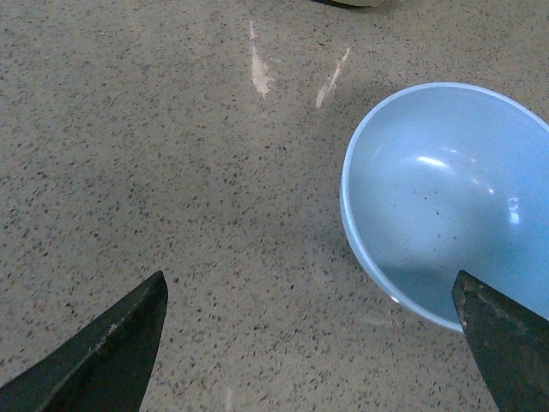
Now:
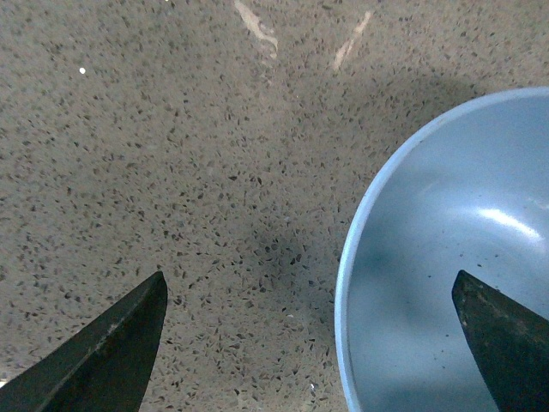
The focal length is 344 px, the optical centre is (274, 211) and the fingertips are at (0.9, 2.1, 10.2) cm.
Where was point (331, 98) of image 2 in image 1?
[327, 99]
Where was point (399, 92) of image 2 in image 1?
[370, 96]
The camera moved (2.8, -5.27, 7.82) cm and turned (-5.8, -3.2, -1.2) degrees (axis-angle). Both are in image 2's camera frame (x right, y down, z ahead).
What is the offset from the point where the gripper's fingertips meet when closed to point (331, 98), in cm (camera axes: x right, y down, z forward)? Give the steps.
In image 1: (327, 99)
Lens distortion: small
Without the rotation = (327, 99) rotated by (5.8, 3.2, 1.2) degrees = (352, 59)
Shift in y = 59 - 98 = -39 px
Pixels from centre = 59 - 211 = -152 px
Depth = (focal length * move down - pixels from centre * move ahead) / shift = (344 * (-5.27) - (-152) * 7.82) / (-39) = (-1812.88 - (-1188.64)) / (-39) = -624.24 / (-39) = 16.0 cm
Right of the camera = (x - centre x) * depth / focal length = (331 - 274) * 16.0 / 344 = 2.7 cm
Down from the camera = (y - centre y) * depth / focal length = (98 - 211) * 16.0 / 344 = -5.3 cm
From the fingertips = (right, down, depth) - fingertips = (2.7, -5.3, 16.0) - (0.9, 2.1, 10.2) = (1.8, -7.4, 5.8) cm
Between the fingers? no
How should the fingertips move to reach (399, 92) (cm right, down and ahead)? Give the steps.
In image 1: (370, 96)
Lens distortion: small
Without the rotation = (370, 96) rotated by (5.8, 3.2, 1.2) degrees = (398, 56)
Shift in y = 56 - 92 = -36 px
Pixels from centre = 56 - 211 = -155 px
Depth = (focal length * move down - pixels from centre * move ahead) / shift = (344 * (-5.27) - (-155) * 7.82) / (-36) = (-1812.88 - (-1212.1)) / (-36) = -600.78 / (-36) = 16.7 cm
Right of the camera = (x - centre x) * depth / focal length = (399 - 274) * 16.7 / 344 = 6.1 cm
Down from the camera = (y - centre y) * depth / focal length = (92 - 211) * 16.7 / 344 = -5.8 cm
From the fingertips = (right, down, depth) - fingertips = (6.1, -5.8, 16.7) - (0.9, 2.1, 10.2) = (5.2, -7.9, 6.5) cm
Between the fingers? no
